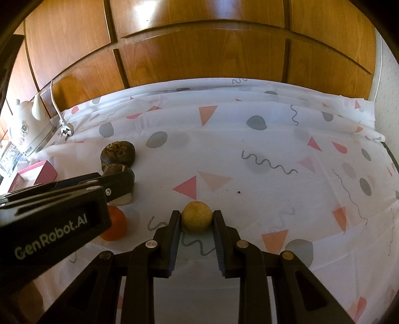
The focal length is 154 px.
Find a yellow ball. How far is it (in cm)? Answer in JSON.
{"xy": [196, 217], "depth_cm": 10.5}
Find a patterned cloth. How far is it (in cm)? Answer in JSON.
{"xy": [249, 155], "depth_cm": 16.3}
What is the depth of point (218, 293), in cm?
8.3
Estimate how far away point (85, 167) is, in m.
0.17
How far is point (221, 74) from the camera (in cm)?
28.3
